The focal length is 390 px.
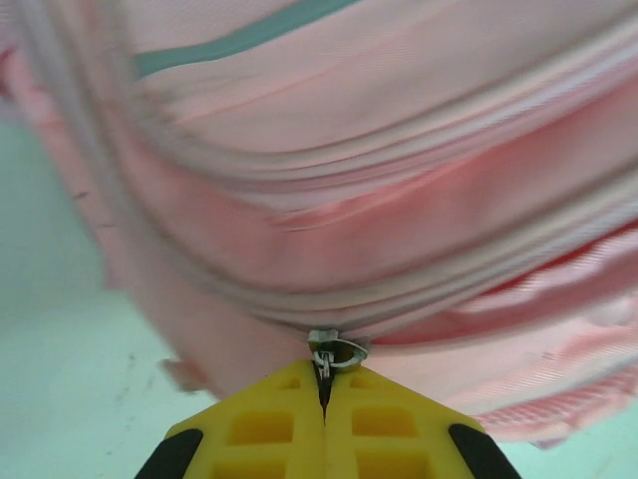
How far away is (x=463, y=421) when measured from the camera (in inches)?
2.54

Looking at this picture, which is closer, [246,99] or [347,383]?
[347,383]

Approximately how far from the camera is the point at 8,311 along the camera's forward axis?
205 millimetres

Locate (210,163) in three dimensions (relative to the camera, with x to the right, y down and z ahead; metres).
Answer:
(-0.046, -0.032, 0.168)

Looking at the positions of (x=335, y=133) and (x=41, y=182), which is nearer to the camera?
(x=335, y=133)

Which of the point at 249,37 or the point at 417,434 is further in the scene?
the point at 249,37

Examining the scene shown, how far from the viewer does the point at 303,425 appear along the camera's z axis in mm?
65

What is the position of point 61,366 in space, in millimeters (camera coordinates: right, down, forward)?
(-136, 67, 205)

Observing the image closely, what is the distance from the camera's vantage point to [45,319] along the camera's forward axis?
20.7 centimetres

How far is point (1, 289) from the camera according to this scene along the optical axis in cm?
20.6

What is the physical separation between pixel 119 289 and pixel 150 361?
4.3 cm

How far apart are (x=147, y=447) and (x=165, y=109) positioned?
0.173 meters

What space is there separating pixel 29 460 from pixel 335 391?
0.209m

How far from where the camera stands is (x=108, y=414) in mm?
205

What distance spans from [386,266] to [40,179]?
0.658 feet

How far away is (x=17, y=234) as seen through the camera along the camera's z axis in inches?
8.33

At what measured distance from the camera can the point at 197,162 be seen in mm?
170

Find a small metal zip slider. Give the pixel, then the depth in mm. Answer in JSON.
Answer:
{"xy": [330, 350], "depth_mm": 124}
